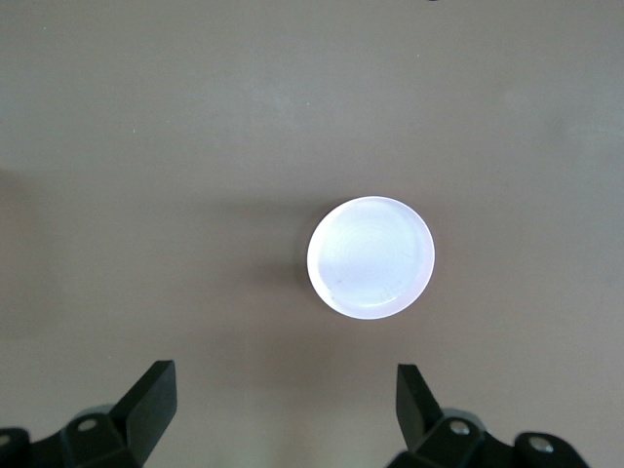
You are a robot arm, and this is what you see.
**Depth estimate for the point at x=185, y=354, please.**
59.1 cm

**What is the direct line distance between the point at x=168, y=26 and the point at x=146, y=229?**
27.6 cm

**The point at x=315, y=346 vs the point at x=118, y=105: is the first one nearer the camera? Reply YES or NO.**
NO

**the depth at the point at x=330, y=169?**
53.7 cm

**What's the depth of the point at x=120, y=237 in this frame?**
54.8 cm

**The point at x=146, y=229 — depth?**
54.7 cm

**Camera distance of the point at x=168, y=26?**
49.1 cm

